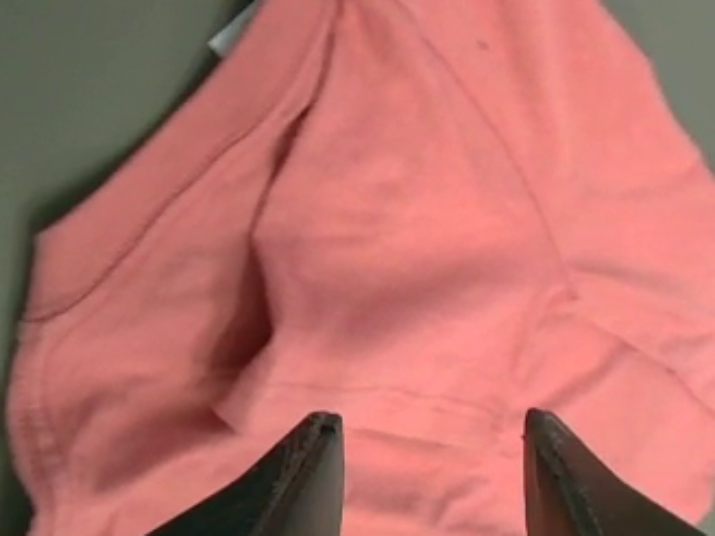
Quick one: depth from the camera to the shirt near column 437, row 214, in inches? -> 13.5 inches
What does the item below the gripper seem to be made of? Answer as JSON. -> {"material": "soft fabric, possibly cotton jersey"}
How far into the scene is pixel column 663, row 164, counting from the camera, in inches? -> 18.3 inches
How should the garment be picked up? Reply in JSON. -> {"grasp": "pinch a raised fold or edge between the fingers", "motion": "lift slowly", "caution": "avoid pulling hard on the seams"}
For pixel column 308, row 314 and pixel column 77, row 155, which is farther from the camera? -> pixel column 308, row 314
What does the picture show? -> A crumpled salmon-pink garment, apparently a shirt, lies on a grey-green surface beneath two dark gripper fingers.
